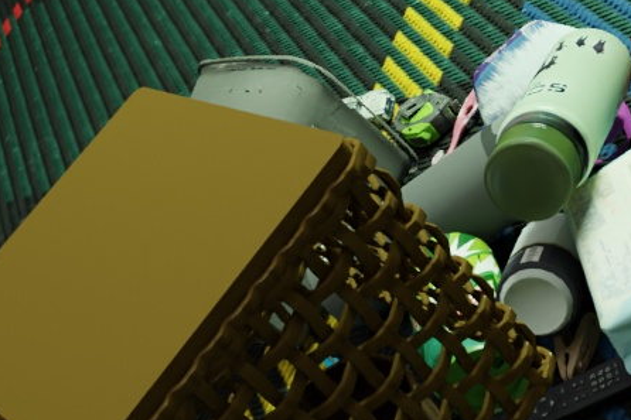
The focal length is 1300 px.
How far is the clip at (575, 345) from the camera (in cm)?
100.4
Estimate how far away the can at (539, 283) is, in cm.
102.3
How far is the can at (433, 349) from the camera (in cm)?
104.8
